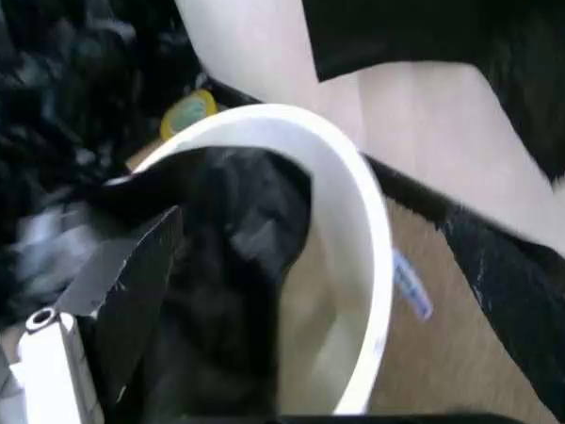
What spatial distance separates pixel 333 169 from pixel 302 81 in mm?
279

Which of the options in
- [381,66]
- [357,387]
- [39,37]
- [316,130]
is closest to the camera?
[357,387]

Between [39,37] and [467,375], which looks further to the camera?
[39,37]

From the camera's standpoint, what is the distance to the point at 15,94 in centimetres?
61.0

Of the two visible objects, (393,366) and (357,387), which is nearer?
(357,387)

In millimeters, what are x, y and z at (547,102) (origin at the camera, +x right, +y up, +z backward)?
(184, 57, -212)

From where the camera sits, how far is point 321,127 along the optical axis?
260 millimetres

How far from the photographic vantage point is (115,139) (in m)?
0.676

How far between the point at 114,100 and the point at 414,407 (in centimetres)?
71.0

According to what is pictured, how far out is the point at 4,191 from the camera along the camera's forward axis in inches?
24.40

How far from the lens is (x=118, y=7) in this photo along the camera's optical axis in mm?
593

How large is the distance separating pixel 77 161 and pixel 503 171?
30.80 inches

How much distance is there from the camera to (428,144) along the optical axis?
38.6 cm

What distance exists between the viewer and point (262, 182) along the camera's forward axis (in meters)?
0.288

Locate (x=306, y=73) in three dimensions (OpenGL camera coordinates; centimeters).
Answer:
(3.8, 16.5, -48.5)

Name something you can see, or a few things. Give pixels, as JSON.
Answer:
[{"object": "bin", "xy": [357, 219]}]

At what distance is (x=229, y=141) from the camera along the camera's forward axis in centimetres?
28.8

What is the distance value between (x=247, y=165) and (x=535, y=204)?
30.7 cm
